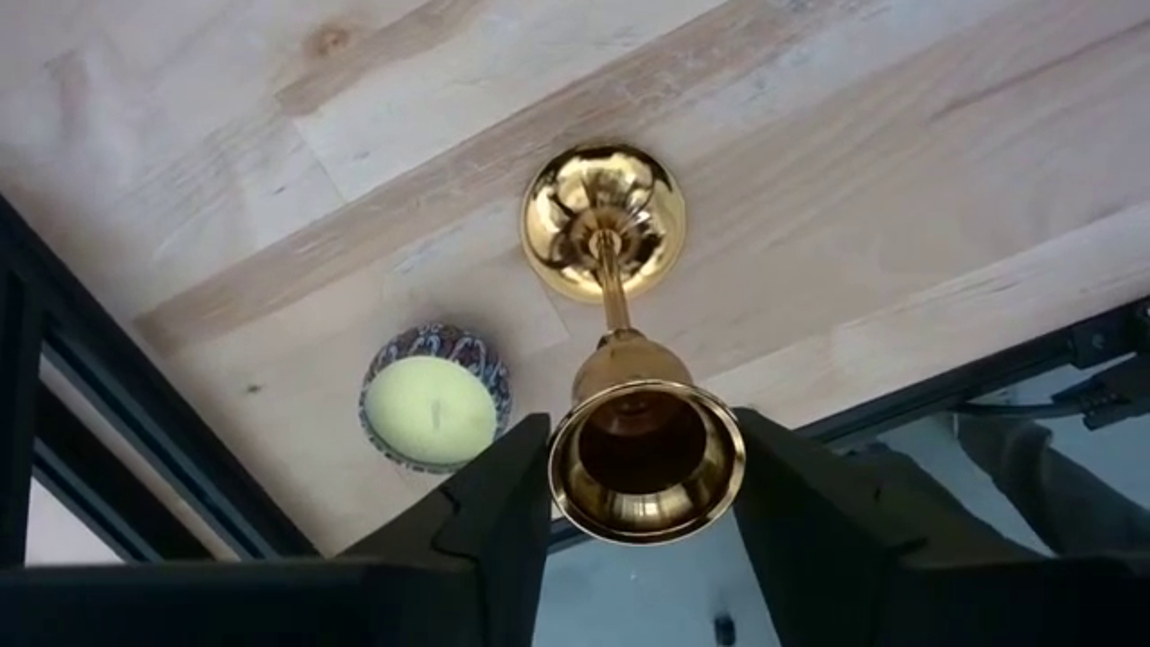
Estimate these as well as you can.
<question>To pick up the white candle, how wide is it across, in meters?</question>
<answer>0.055 m</answer>
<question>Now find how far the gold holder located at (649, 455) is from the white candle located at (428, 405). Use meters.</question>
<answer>0.155 m</answer>
